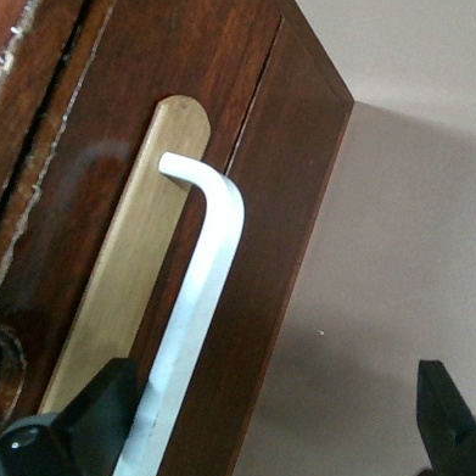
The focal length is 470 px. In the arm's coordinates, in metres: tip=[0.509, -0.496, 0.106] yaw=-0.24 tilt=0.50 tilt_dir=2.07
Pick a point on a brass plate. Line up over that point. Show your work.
Brass plate: pixel (128, 275)
Spot straight below the gripper: (364, 367)
Offset right in the image ≈ -0.038 m
Offset up in the image ≈ 0.037 m
Image right, in the arm's axes = (cos(yaw), sin(yaw)) = (cos(-0.24), sin(-0.24)) = (0.971, -0.238)
Image up, in the arm's axes = (-sin(yaw), cos(yaw)) = (0.238, 0.971)
Move = offset right × image right + offset up × image up = -0.038 × (0.971, -0.238) + 0.037 × (0.238, 0.971) = (-0.028, 0.045) m
New position = tip + move = (0.509, -0.496) + (-0.028, 0.045) = (0.481, -0.451) m
Length of the move = √((-0.028)² + 0.045²) = 0.053 m
Lined up before the move (within 0.02 m)? 0.053 ≥ 0.02, so no
